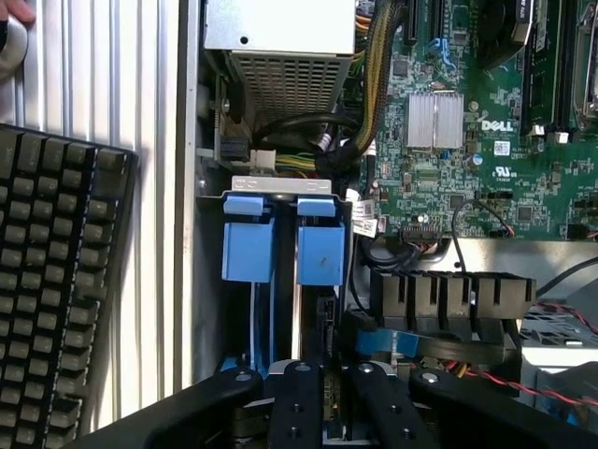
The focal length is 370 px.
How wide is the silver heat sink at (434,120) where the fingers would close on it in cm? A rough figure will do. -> Roughly 4 centimetres.
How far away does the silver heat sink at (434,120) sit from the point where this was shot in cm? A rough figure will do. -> Roughly 29 centimetres.
